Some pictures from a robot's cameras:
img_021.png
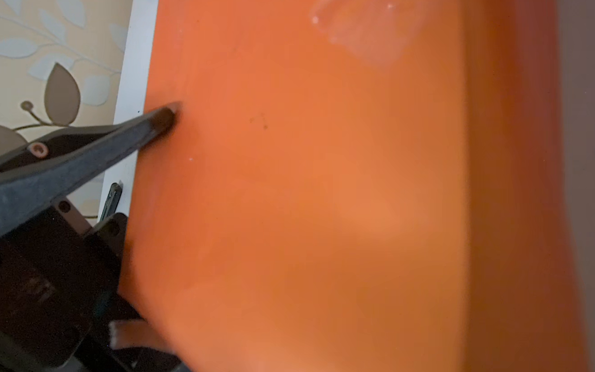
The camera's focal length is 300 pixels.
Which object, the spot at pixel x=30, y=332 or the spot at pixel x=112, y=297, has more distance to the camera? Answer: spot at pixel x=112, y=297
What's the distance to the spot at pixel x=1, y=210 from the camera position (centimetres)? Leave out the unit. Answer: 9.1
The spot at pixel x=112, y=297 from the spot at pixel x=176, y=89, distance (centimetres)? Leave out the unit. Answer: 10.1
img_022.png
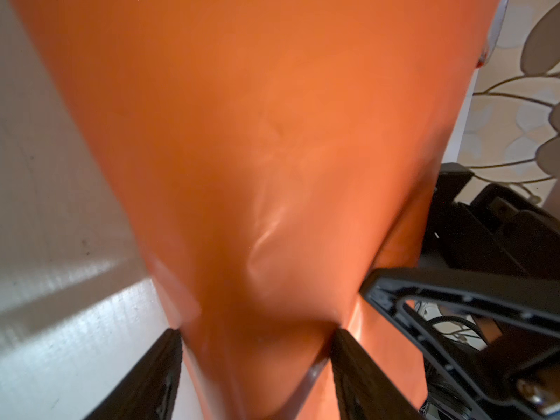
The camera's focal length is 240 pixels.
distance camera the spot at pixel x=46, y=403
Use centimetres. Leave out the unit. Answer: 8.9
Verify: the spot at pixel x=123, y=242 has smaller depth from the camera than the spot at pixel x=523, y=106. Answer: Yes
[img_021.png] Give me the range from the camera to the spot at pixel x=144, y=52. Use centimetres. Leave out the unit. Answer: 43.6
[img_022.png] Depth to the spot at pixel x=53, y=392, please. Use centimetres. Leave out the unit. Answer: 9.0
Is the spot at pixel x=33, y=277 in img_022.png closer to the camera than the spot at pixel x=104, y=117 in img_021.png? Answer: Yes
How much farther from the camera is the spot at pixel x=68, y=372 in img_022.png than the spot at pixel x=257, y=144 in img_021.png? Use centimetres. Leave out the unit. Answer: 3.0
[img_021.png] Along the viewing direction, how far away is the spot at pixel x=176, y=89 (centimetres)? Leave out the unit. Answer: 10.3
